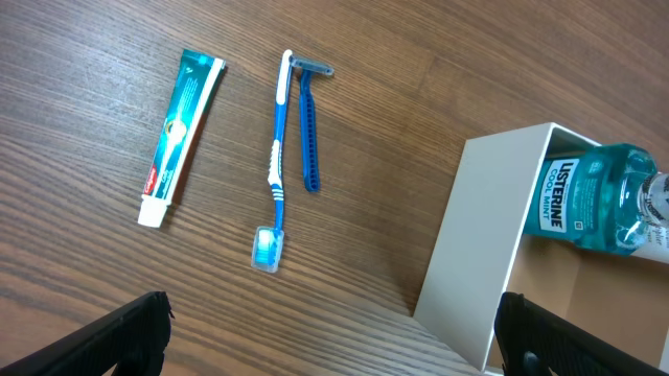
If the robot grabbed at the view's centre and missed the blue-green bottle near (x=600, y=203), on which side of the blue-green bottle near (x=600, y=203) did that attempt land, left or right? Left.
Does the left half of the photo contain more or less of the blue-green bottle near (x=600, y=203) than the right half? Less.
